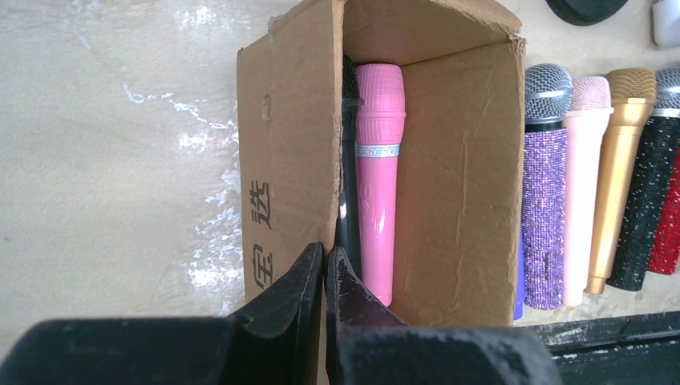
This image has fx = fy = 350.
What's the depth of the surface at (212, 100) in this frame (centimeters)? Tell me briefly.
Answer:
The surface at (212, 100) has a depth from the camera of 28.0 centimeters.
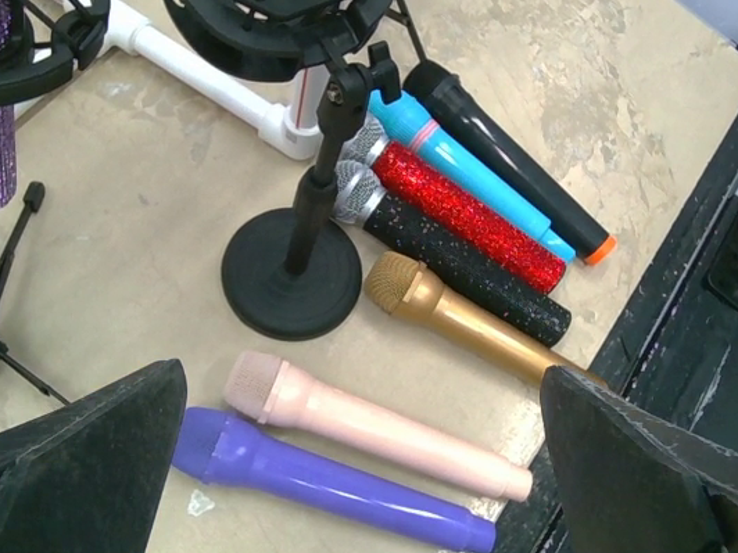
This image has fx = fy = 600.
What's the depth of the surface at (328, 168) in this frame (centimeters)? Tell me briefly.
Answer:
The surface at (328, 168) has a depth from the camera of 33.3 centimeters.
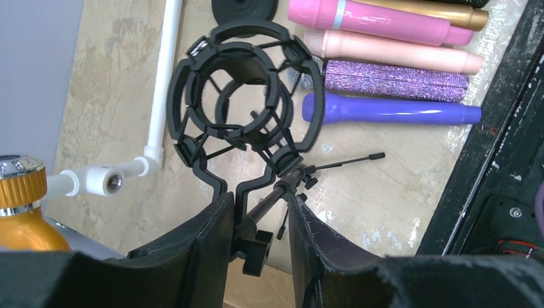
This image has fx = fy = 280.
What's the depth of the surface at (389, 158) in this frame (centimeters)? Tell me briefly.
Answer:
The surface at (389, 158) has a depth from the camera of 41.4 centimeters.
